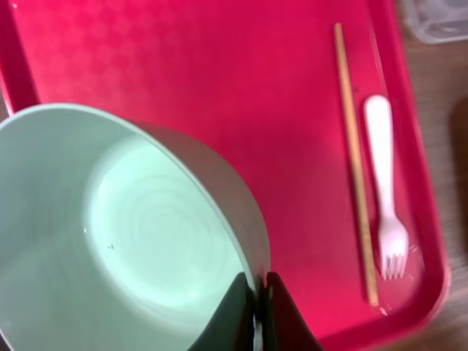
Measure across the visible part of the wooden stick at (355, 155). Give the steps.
Actual span: about 24.1 cm
Endpoints: (338, 23), (375, 307)
Span in pixels = sqrt((375 - 338)^2 + (307 - 23)^2) = 286 px
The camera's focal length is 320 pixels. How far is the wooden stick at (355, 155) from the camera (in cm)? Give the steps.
Depth = focal length * actual span / span in pixels = 320 * 24.1 / 286 = 27.0 cm
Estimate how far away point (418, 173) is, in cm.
26.3
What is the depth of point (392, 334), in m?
0.26
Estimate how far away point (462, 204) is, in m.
0.28
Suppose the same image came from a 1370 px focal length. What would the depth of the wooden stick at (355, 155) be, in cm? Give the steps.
Depth = focal length * actual span / span in pixels = 1370 * 24.1 / 286 = 115.4 cm
